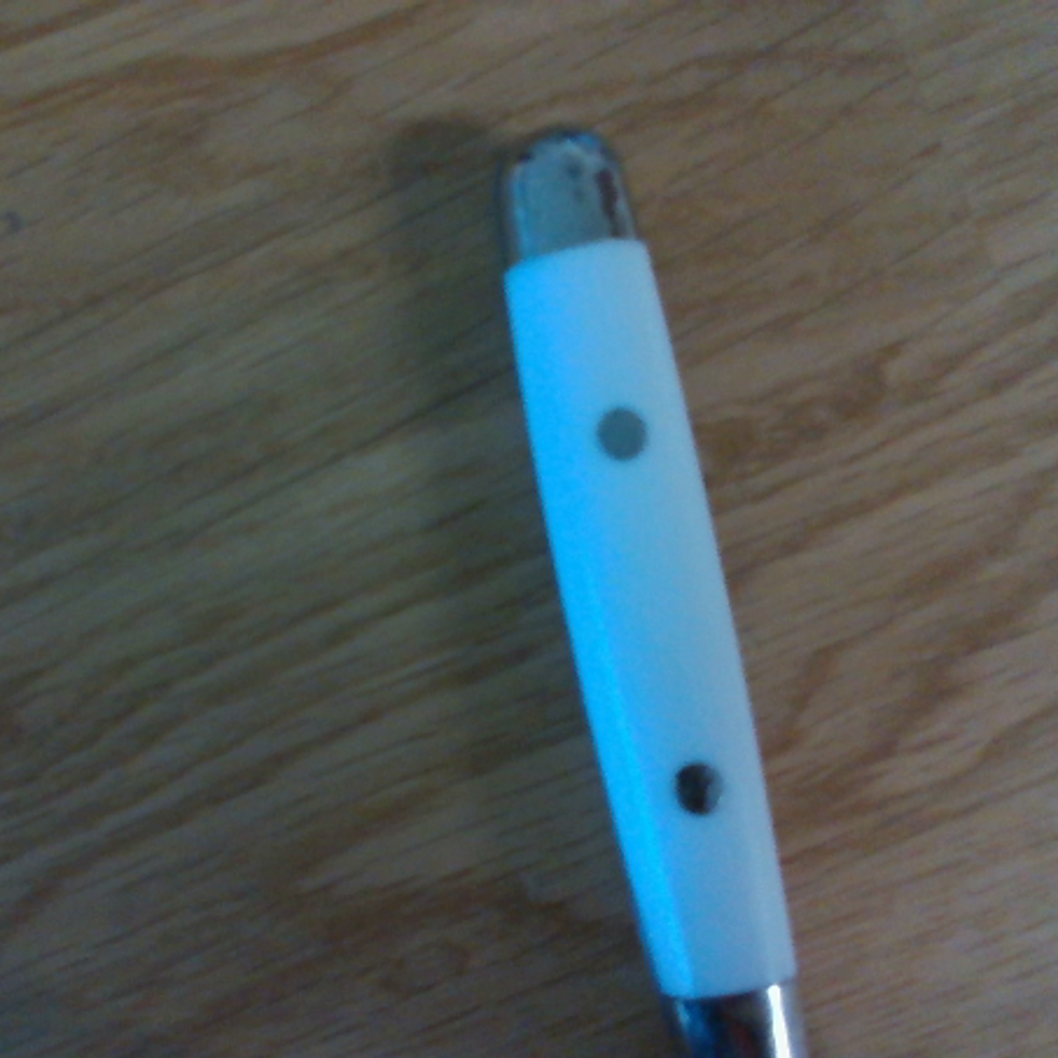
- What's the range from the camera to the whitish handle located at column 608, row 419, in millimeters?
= 125
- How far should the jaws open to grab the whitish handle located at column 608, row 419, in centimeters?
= 1.4
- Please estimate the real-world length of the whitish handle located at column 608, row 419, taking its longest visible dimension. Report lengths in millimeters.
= 67
